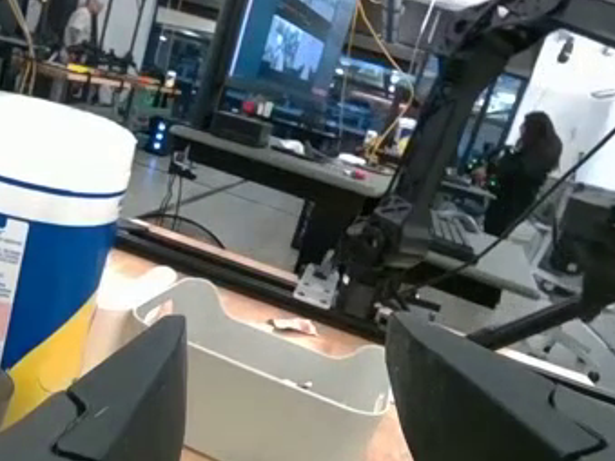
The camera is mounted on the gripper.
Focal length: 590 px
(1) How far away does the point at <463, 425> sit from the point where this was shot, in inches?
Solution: It's 3.2 in away.
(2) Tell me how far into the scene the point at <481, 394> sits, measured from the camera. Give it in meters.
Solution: Roughly 0.077 m from the viewpoint.
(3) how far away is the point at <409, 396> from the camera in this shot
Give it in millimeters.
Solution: Looks like 98 mm.
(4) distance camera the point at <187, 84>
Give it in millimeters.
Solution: 4908 mm or so.
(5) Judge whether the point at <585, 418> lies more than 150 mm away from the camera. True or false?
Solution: false
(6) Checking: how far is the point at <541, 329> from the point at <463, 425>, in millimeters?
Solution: Somewhere around 817 mm.
